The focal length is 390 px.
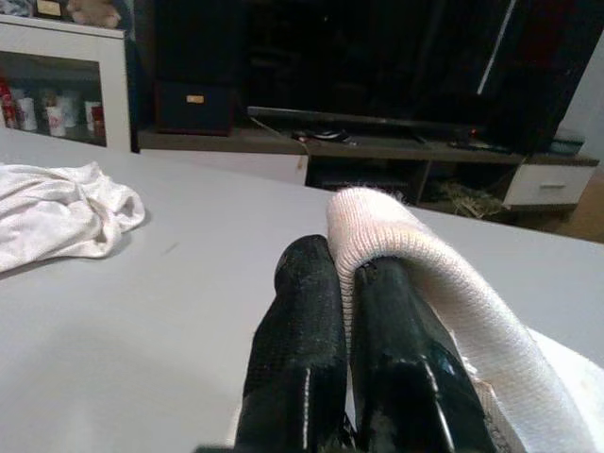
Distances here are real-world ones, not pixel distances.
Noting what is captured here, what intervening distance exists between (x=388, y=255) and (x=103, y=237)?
0.401m

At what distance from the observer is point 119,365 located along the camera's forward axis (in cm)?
27.4

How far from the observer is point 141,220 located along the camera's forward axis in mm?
463

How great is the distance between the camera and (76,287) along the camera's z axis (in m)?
0.347

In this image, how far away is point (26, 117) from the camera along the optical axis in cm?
106.5

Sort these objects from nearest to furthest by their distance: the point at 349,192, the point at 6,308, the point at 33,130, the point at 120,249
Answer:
the point at 349,192 → the point at 6,308 → the point at 120,249 → the point at 33,130

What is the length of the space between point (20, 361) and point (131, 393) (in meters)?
0.085

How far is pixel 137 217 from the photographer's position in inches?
18.24

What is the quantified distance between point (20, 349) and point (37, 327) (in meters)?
0.024

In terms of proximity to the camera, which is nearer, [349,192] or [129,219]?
[349,192]

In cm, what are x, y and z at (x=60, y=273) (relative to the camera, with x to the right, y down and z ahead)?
(-23.2, 4.1, 36.2)

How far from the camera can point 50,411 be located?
0.237 metres

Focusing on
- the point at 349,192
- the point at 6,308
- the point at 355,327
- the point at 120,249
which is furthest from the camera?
the point at 120,249

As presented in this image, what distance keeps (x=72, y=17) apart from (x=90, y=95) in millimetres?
267

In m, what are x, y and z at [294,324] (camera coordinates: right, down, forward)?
(-0.002, 0.015, 0.063)

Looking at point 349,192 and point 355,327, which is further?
point 349,192

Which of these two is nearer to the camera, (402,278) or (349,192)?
(402,278)

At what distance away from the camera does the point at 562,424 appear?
3.11 inches

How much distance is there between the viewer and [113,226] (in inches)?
16.10

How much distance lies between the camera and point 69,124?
1140 mm

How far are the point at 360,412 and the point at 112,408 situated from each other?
0.238 m

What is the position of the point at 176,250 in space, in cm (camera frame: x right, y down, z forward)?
(-14.4, 2.3, 42.8)

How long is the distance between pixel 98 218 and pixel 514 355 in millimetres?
422
